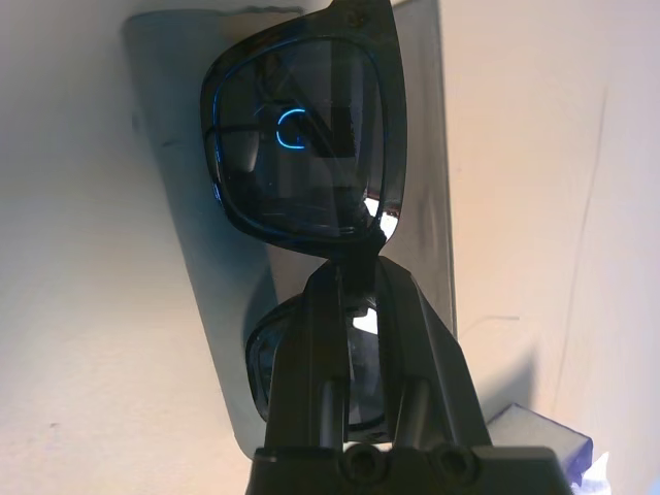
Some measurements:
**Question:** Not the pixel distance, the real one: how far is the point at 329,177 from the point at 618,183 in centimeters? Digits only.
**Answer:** 38.5

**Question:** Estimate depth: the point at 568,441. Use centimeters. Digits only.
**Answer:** 28.1

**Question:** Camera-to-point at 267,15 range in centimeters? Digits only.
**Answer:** 15.2

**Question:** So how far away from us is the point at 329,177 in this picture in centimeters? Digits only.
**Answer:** 11.6

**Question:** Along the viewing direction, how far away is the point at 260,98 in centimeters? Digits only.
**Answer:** 11.2

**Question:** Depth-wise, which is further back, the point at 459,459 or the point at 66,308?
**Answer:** point at 66,308

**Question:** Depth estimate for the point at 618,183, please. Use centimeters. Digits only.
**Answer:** 38.0

